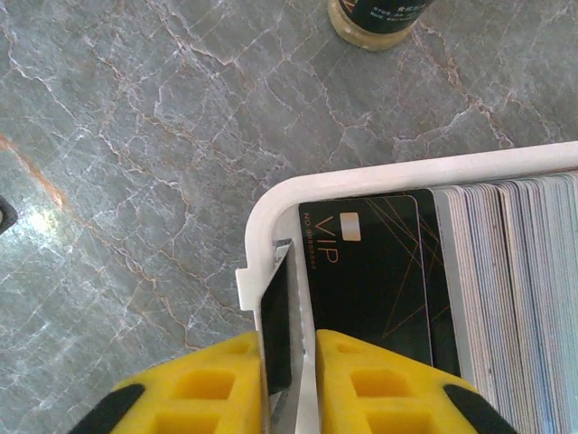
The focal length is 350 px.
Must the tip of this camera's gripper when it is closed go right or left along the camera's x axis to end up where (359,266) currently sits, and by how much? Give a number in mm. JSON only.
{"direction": "right", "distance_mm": 24}

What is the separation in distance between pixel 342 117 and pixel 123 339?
140mm

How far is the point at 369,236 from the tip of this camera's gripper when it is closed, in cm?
5.1

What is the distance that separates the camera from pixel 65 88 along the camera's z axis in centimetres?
14.9

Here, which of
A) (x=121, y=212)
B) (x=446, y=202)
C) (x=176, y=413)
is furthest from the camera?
(x=121, y=212)

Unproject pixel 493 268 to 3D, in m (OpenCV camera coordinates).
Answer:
(0.062, 0.017, 0.108)

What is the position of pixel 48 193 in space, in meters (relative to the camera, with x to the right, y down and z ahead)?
(-0.106, -0.009, 0.152)

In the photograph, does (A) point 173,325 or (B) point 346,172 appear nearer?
(B) point 346,172

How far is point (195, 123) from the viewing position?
0.154m

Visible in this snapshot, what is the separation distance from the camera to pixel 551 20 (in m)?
0.161

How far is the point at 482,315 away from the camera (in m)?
0.109

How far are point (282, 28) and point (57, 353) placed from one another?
0.175 m

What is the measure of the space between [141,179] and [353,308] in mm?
105

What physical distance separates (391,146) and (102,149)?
127 millimetres

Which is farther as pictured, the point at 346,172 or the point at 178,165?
the point at 178,165

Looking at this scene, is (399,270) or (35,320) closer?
(399,270)

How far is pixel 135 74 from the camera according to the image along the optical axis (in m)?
0.151

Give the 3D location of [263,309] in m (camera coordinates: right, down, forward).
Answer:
(-0.006, 0.020, 0.075)

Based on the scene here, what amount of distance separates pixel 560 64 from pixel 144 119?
7.51 inches

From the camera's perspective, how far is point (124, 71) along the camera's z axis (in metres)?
0.150

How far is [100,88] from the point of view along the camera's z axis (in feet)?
0.493

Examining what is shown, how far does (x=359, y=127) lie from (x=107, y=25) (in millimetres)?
117

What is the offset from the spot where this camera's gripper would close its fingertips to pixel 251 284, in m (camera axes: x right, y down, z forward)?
(-0.014, -0.012, 0.026)

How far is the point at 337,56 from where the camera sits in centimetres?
15.6

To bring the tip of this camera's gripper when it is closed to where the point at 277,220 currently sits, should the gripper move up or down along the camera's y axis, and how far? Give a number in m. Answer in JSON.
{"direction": "up", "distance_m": 0.033}

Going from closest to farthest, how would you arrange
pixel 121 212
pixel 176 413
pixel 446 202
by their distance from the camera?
pixel 176 413 < pixel 446 202 < pixel 121 212

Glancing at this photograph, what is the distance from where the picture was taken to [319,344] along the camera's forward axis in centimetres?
8.2
